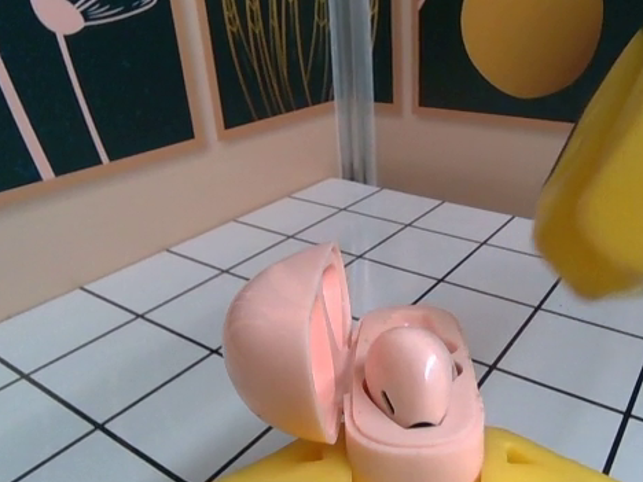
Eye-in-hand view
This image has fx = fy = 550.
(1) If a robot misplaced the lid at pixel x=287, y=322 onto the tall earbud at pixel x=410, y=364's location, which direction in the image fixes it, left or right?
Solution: left
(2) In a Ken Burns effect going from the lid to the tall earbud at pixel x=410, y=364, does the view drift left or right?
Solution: right
